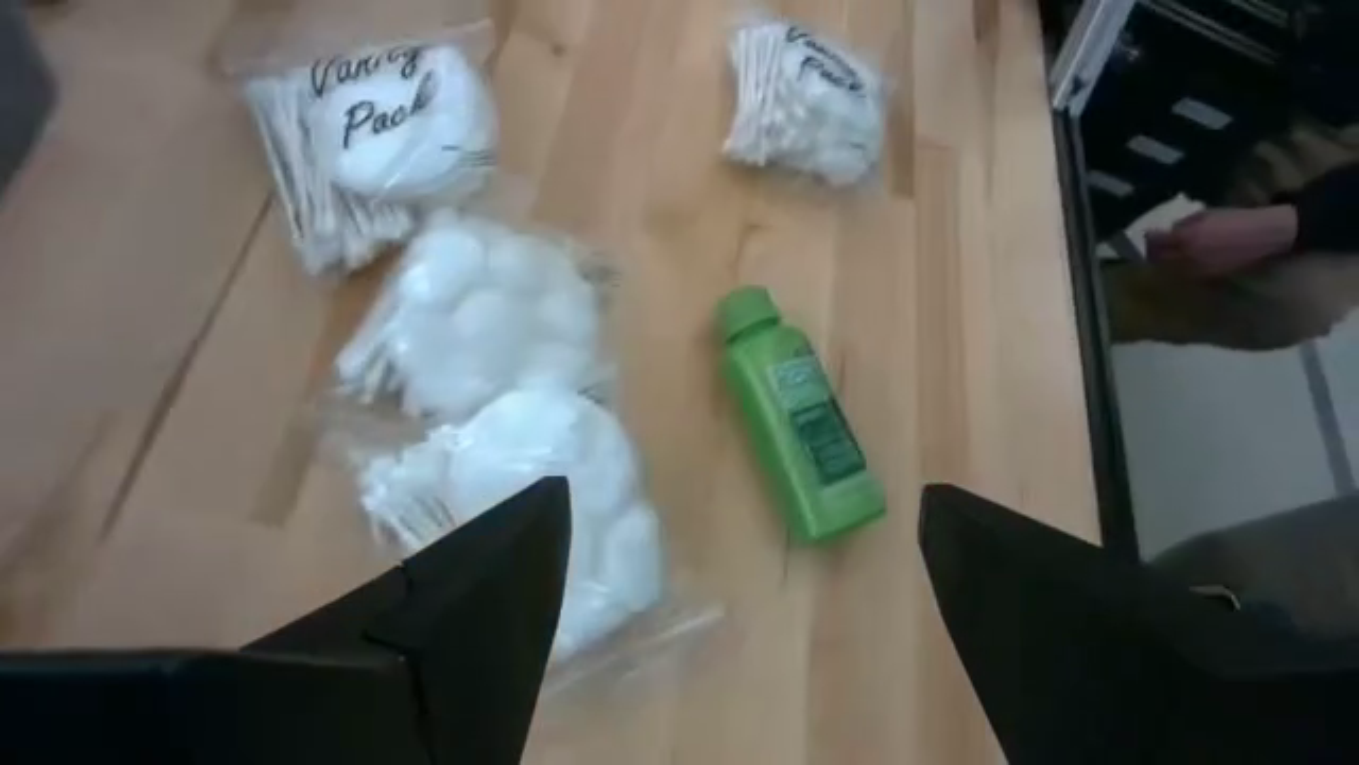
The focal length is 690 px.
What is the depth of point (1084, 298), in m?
0.359
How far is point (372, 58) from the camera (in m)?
0.247
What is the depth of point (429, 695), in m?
0.061
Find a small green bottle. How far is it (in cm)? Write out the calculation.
Position in the image: (829, 491)
Endpoints: (730, 293), (846, 530)
Span in the image = √((846 − 730)² + (530 − 293)²) = 264 px
Actual span ≈ 9.8 cm
Distance = focal length × actual span ÷ span in the image = 690 × 9.8 ÷ 264 = 25.6 cm
